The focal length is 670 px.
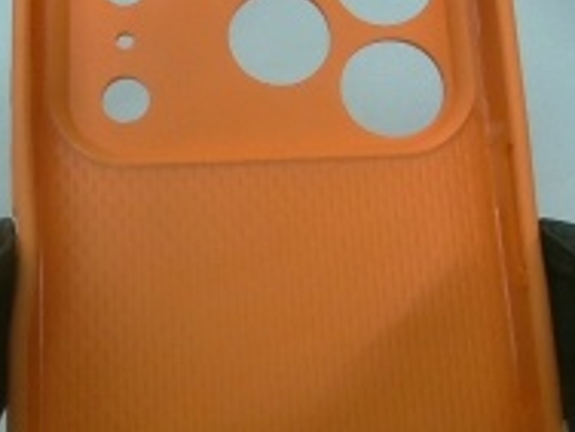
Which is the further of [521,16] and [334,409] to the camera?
[521,16]

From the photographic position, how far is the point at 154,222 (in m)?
0.09

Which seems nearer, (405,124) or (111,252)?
(111,252)

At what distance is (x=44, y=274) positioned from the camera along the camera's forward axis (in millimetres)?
89

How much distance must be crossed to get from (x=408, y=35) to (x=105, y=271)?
0.181ft

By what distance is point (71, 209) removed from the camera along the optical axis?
0.09 meters

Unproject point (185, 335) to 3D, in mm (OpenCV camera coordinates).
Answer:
(-14, 16, 90)

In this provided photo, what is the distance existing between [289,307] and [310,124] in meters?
0.03

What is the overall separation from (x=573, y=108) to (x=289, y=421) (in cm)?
15.1

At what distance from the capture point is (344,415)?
90 mm

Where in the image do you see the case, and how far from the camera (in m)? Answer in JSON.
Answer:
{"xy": [279, 310], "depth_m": 0.092}

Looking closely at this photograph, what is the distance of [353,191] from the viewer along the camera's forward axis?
0.313 ft

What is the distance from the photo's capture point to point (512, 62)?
3.65 inches

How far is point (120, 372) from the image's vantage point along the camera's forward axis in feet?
0.29

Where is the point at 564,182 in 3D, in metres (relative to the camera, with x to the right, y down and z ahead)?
(0.074, -0.009, 0.189)

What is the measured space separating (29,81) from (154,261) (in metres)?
0.03

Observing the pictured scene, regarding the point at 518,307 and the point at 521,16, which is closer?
the point at 518,307

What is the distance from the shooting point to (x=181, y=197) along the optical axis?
94 mm
